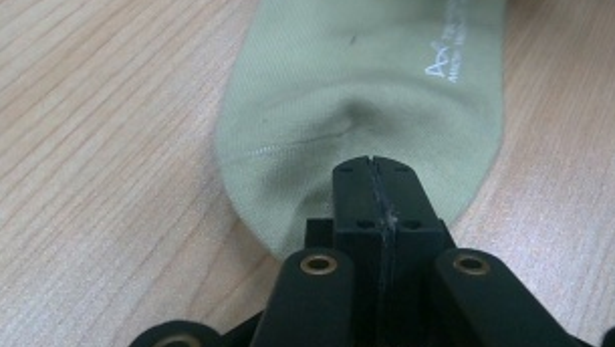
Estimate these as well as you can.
What depth would a depth sensor at the camera report for the spot at <81, 146> in millimetres? Leave out the unit. -> 120
Give the depth of the sock at <365, 61> relative to the camera. Give it in millimetres. Leave out the unit. -> 123
Along the viewing direction, how far away is the spot at <400, 218> in millimetres? Leave out the unit. -> 78
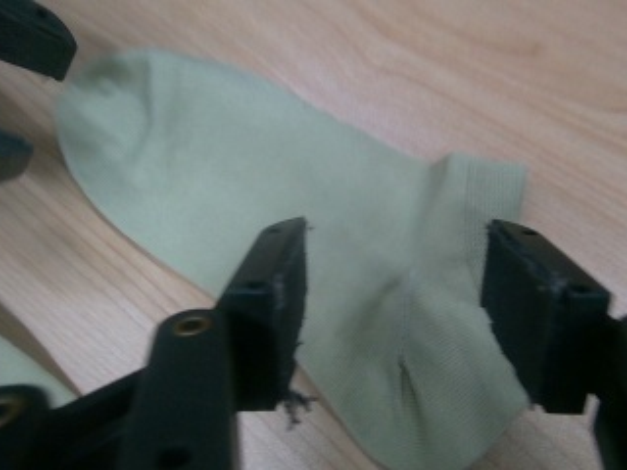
What depth would a depth sensor at the camera report for the sock at <234, 185> in millimetres? Leave out the unit. -> 155
Give the depth of the spot at <600, 388> relative to the camera. Give it in millimetres. Leave out the unit. -> 66
Along the viewing direction, how far away is the spot at <106, 47> in millimetres? Leave out the unit. -> 183
